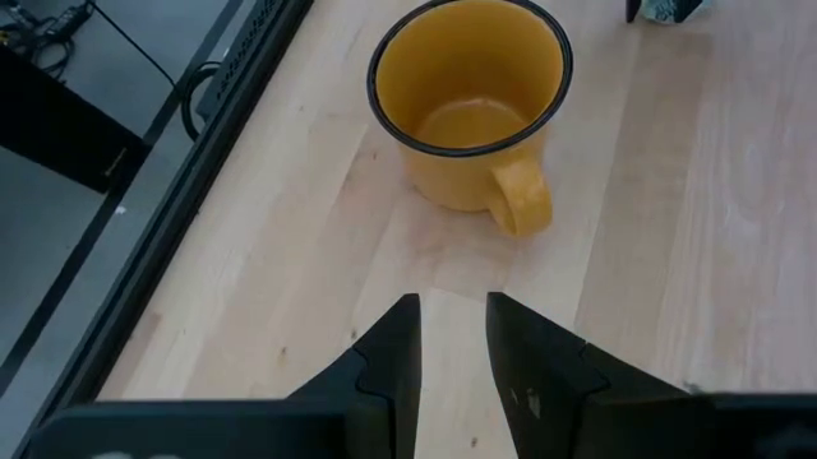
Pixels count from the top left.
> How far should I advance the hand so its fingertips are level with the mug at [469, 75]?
8.7 inches
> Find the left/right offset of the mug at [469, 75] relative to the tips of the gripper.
1.2 inches right
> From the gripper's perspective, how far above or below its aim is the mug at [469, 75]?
2.4 inches up
